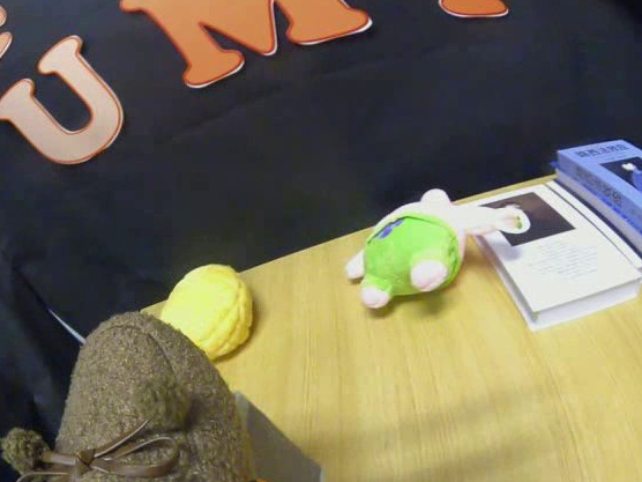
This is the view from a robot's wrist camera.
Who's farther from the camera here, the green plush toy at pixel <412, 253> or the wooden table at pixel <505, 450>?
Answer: The more distant is the green plush toy.
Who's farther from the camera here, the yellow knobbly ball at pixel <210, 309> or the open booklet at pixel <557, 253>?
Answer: The more distant is the yellow knobbly ball.
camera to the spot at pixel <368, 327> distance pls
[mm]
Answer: Approximately 482 millimeters.
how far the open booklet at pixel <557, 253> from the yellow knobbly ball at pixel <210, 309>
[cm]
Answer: Around 47.9 centimeters.
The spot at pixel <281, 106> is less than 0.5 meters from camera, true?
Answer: no
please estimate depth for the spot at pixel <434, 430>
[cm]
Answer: Its depth is about 32.3 centimeters.
